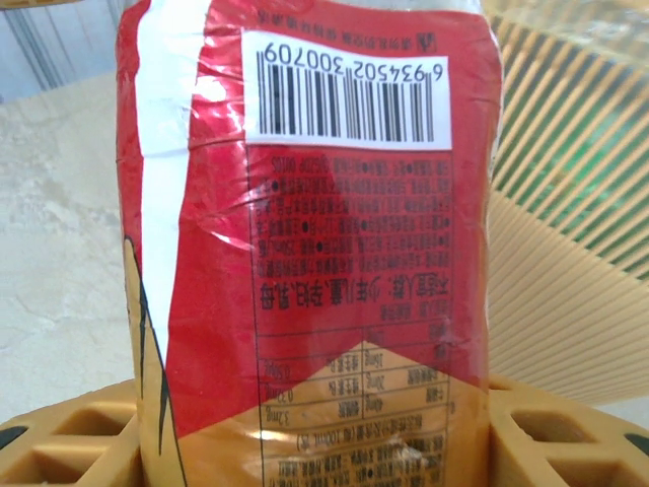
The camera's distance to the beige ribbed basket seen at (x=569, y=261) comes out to seven inches.
